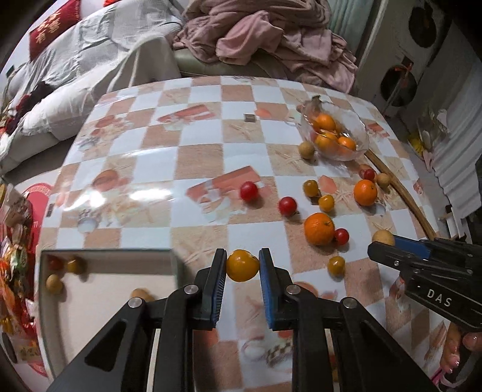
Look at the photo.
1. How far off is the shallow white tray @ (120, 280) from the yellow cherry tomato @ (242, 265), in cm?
15.2 centimetres
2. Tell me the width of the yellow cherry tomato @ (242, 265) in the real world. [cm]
2.1 centimetres
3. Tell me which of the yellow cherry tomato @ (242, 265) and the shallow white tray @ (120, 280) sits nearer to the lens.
The yellow cherry tomato
